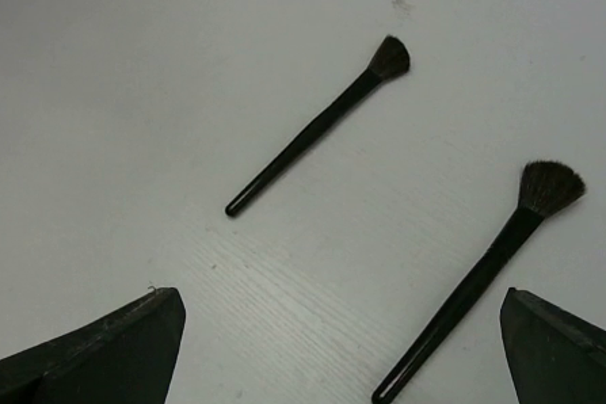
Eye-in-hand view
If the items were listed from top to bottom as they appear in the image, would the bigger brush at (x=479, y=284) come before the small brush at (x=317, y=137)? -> no
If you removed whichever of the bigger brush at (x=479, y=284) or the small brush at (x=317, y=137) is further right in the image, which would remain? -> the small brush
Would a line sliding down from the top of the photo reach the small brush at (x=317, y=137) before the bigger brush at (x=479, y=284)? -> yes
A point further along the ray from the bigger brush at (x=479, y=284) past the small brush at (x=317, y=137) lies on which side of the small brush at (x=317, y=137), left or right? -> left
